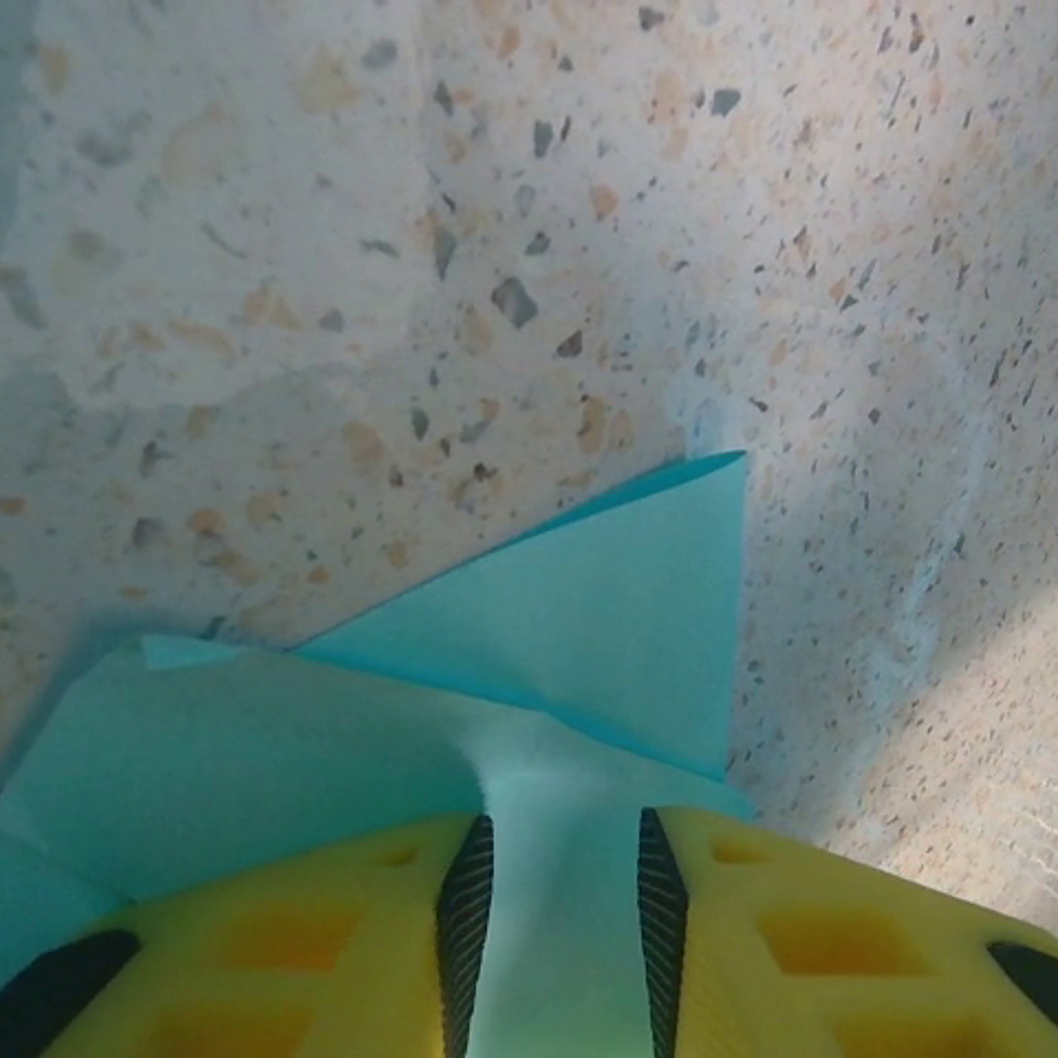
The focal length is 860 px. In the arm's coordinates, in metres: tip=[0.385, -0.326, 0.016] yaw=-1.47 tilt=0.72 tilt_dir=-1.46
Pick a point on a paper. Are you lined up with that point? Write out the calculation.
Paper: at (591, 629)
Going straight down, the gripper lands at: (531, 818)
Offset right in the image ≈ 0.008 m
Offset up in the image ≈ 0.022 m
Image right, in the arm's axes = (cos(yaw), sin(yaw)) = (cos(-1.47), sin(-1.47)) = (0.101, -0.995)
Image up, in the arm's axes = (-sin(yaw), cos(yaw)) = (0.995, 0.101)
Move = offset right × image right + offset up × image up = 0.008 × (0.101, -0.995) + 0.022 × (0.995, 0.101) = (0.023, -0.006) m
Goal = tip + move = (0.385, -0.326) + (0.023, -0.006) = (0.408, -0.332) m
Distance to move = √(0.023² + (-0.006)²) = 0.024 m
Lined up (within 0.02 m)? 0.024 ≥ 0.02, so no
